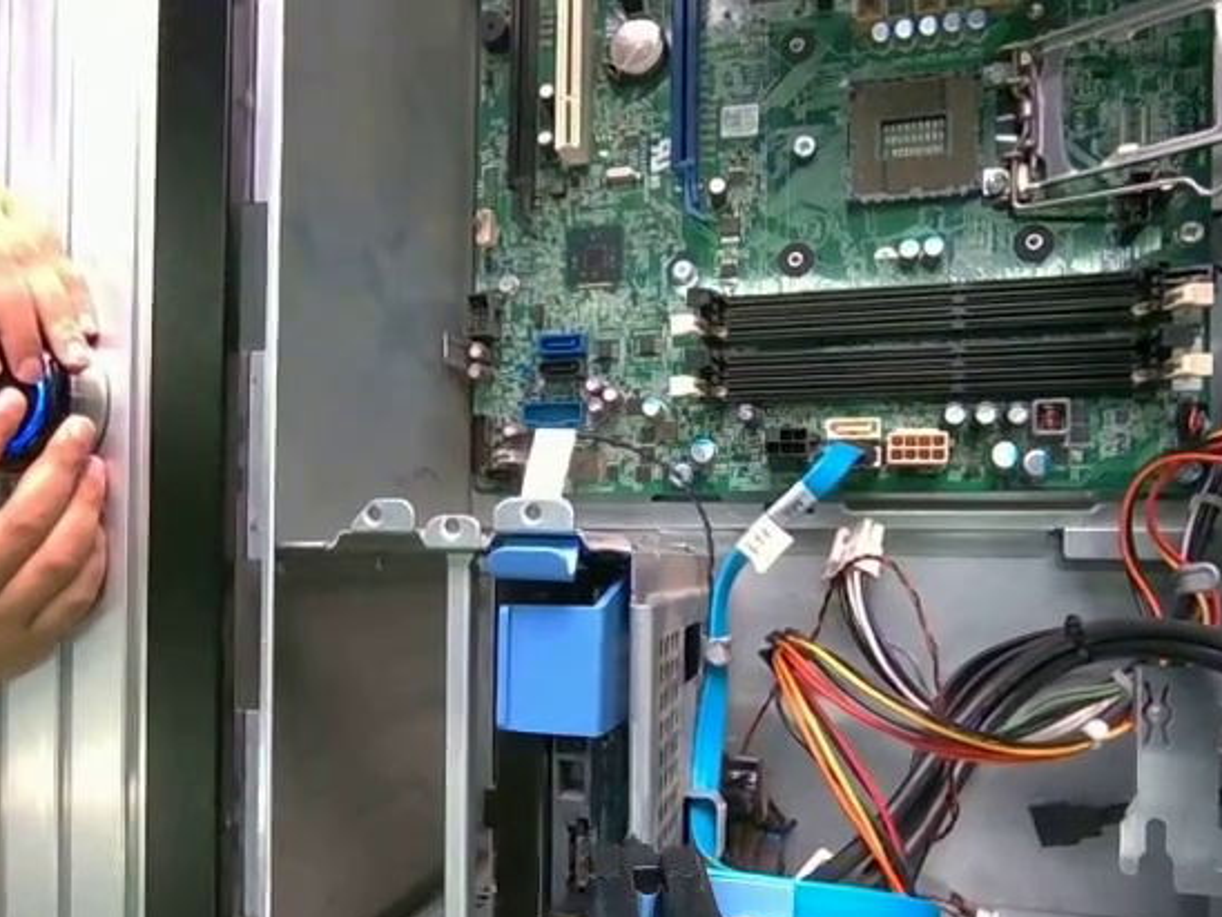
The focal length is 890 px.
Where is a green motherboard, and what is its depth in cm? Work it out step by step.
Location: (819, 172)
Endpoints: (476, 249), (1211, 249)
Apparent size = 1211 − 476 = 735 px
Actual size ≈ 24.5 cm
Distance = focal length × actual size ÷ apparent size = 890 × 24.5 ÷ 735 = 29.7 cm
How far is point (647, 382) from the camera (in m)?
0.32
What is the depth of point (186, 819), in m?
0.18
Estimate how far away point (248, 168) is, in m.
0.19
